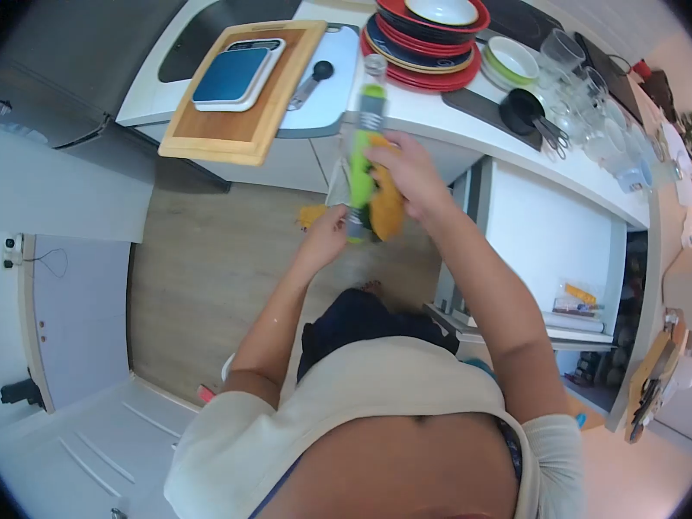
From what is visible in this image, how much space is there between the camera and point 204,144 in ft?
1.313

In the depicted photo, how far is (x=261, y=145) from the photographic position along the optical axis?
0.396 meters

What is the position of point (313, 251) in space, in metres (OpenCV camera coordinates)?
(-0.046, -0.012, 0.373)

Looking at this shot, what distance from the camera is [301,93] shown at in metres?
0.408

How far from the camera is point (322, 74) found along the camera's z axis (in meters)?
0.398

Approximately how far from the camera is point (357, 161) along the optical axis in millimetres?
319

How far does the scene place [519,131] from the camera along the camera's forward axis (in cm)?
39.9

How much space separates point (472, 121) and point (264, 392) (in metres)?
0.578

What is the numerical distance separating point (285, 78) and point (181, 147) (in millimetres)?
233

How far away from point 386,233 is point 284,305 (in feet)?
0.565

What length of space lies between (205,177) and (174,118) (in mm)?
865

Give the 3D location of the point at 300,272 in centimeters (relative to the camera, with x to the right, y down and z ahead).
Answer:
(-6.5, 1.8, 37.1)

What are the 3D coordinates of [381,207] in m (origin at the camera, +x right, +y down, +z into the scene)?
(0.044, -0.065, 0.326)

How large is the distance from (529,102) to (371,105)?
1.172 feet

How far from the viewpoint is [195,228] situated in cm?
121.5

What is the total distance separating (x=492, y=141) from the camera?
409mm

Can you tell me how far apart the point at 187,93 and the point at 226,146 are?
0.215 m

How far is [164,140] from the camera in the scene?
0.410 m
